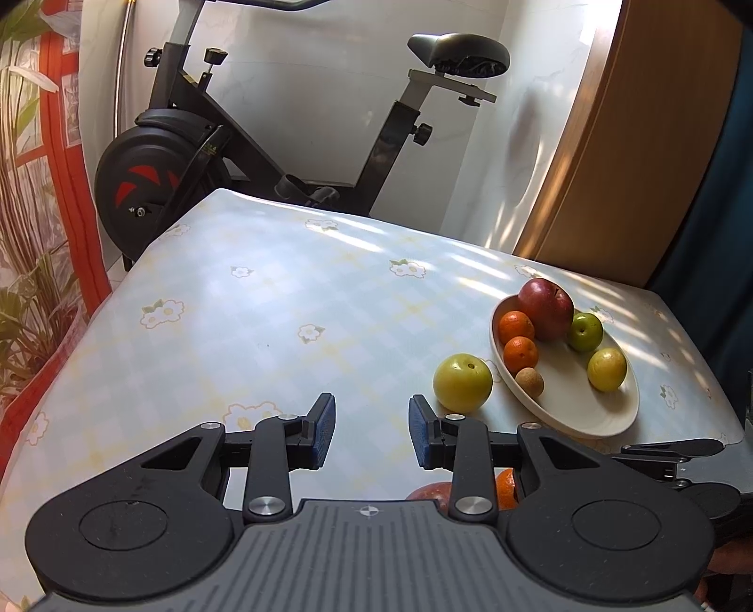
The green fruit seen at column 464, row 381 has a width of 4.7 cm.
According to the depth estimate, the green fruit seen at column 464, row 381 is 25.9 cm from the camera.
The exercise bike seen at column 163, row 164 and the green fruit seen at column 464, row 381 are 87.9 cm apart.
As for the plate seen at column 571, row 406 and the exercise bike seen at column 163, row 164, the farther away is the exercise bike.
